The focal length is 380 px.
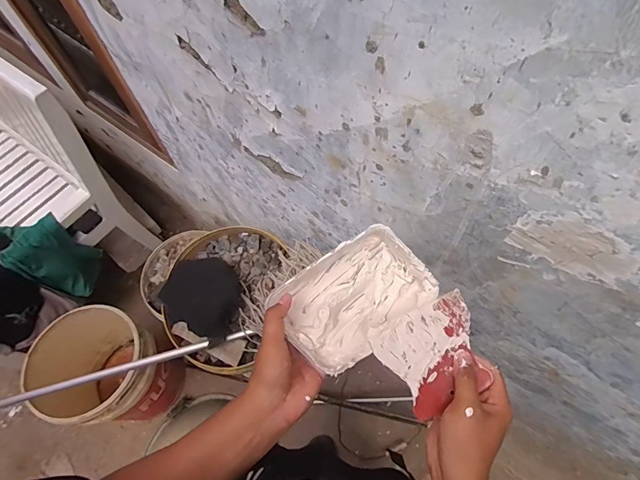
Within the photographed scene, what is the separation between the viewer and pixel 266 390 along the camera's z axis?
391 millimetres

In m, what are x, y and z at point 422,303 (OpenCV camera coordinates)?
(0.118, 0.073, 0.436)

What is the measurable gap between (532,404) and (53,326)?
128.8 centimetres

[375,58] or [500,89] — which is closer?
[500,89]

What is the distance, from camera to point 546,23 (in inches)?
10.56

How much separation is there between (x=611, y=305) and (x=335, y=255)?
322mm

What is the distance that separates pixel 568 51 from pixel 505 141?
0.10m

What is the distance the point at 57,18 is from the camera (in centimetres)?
182.3

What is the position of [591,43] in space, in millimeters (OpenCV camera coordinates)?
(186, -135, 259)

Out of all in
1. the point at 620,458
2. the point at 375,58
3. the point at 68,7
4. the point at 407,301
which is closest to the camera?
the point at 375,58

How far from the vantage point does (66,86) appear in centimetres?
142.1

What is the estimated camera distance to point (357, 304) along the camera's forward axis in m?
0.45

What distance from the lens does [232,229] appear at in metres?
0.88

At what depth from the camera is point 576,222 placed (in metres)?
0.38

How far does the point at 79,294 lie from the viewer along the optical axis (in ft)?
4.39

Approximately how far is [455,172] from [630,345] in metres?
0.31

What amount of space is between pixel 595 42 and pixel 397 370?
1.087 feet

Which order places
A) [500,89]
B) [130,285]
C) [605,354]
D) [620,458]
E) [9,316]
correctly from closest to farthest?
1. [500,89]
2. [605,354]
3. [620,458]
4. [9,316]
5. [130,285]

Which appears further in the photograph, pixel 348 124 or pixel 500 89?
pixel 348 124

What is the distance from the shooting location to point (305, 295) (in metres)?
0.46

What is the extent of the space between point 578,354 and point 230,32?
671 millimetres

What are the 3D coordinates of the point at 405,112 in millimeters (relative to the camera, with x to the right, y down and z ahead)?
(93, -138, 413)

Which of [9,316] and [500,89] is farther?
[9,316]
